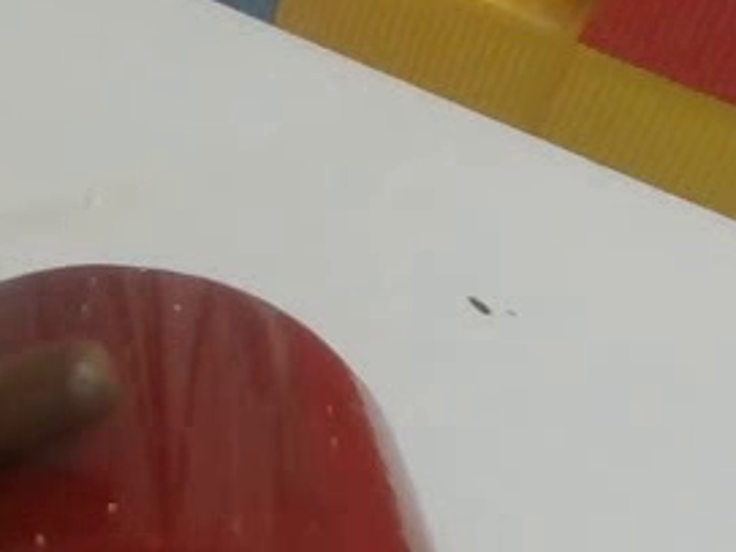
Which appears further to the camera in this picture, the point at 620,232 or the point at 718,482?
the point at 620,232

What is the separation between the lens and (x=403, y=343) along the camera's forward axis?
47.3 cm

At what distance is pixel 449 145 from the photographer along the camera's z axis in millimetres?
557

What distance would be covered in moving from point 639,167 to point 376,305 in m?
0.426

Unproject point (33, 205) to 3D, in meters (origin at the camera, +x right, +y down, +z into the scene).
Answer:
(-0.097, -0.021, 0.473)

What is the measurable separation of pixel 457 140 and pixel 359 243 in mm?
75

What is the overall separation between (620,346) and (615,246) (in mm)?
50

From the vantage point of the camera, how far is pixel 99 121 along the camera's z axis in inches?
20.20

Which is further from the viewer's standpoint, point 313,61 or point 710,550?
point 313,61

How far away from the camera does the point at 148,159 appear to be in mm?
505

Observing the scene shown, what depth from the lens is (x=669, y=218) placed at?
0.560 meters

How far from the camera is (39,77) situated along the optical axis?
1.711 feet

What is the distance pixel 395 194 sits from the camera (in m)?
0.528

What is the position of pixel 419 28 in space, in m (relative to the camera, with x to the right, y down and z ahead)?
(0.026, -0.128, 0.881)

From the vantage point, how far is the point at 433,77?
0.892 metres

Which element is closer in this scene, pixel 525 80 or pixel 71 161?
pixel 71 161

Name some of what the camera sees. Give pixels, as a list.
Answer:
- red mug [142,452]

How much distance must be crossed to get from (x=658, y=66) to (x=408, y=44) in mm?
128
